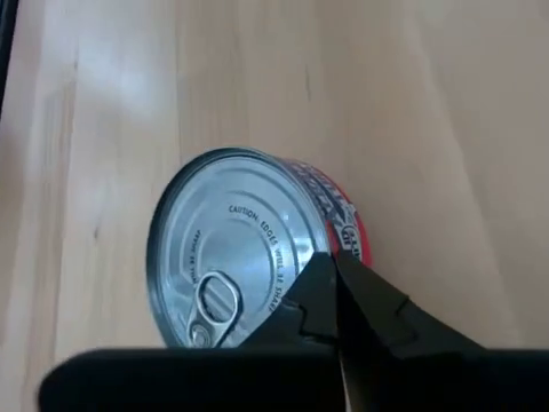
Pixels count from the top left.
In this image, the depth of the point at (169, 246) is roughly 14 centimetres.
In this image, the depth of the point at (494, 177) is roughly 14 centimetres.
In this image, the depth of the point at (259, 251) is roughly 12 centimetres.
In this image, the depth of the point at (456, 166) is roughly 14 centimetres.
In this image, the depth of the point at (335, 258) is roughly 10 centimetres.
